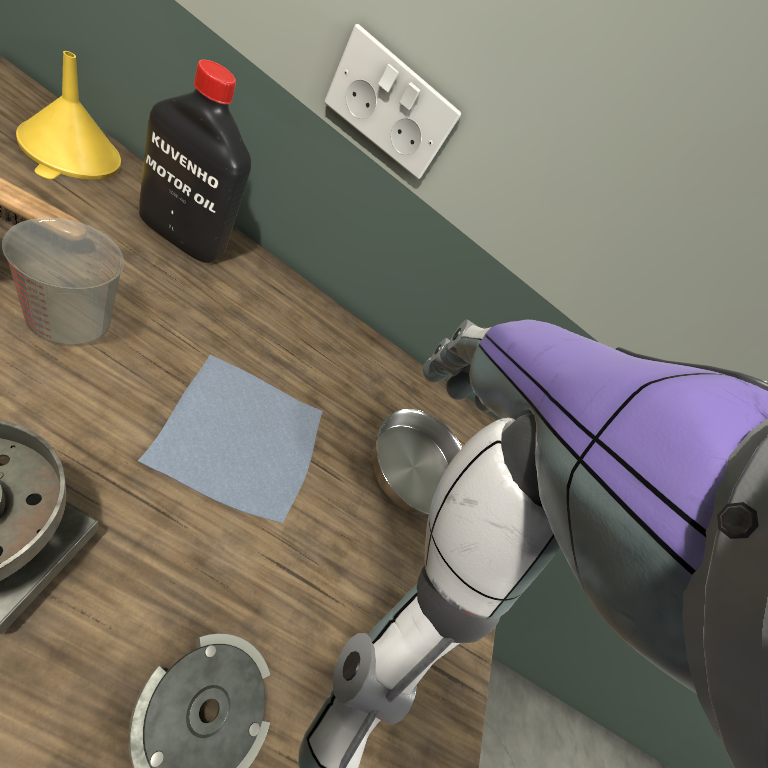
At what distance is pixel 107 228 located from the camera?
53.5 centimetres

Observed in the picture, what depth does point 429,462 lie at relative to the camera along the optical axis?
58.4 centimetres

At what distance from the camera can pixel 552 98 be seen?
43.6cm

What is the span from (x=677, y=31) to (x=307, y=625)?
2.155 ft

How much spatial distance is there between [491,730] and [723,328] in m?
1.43

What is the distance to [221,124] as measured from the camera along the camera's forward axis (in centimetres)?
46.0

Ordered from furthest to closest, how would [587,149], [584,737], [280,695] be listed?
[584,737], [587,149], [280,695]

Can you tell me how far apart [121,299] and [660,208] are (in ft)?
2.08

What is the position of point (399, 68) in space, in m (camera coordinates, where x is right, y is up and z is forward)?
(0.017, 0.347, 0.453)

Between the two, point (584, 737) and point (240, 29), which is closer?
point (240, 29)

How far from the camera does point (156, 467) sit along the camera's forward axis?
1.343 ft

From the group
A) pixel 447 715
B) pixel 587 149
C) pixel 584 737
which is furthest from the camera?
pixel 584 737

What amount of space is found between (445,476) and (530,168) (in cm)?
49.7

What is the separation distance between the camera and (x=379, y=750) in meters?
0.38

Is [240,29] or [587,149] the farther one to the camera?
[240,29]

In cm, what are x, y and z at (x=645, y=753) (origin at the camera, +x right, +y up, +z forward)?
(99.3, -140.3, 156.5)

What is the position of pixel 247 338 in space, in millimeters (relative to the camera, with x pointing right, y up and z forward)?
(-184, 61, 554)

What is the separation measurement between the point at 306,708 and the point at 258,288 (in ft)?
1.68

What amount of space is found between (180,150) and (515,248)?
425 mm

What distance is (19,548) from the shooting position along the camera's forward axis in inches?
11.18

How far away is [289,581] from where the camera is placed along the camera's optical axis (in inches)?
16.42

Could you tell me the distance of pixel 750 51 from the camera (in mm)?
371

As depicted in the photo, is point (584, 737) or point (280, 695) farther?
point (584, 737)
